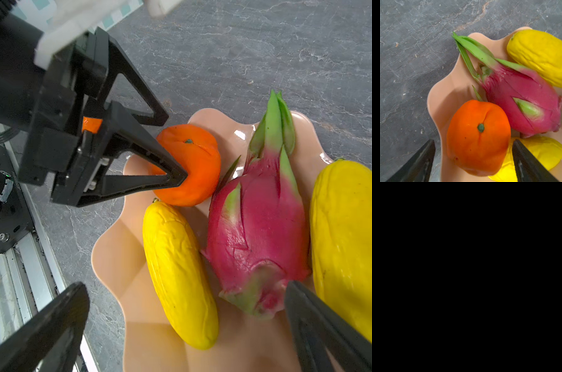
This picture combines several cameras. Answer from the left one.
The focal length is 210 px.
### The gripper needs to line up with the orange at (x=193, y=170); what side-to-side move does that take? In centimetres, please.
0.8 cm to the right

### What lateral correction lines the TCP up with the yellow fruit at (x=177, y=273)? In centimetres, please.
0.7 cm to the left

### How far is the peach-pink fruit bowl at (x=119, y=257) from the end of the gripper fingers? In centimetres, please.
12.7 cm

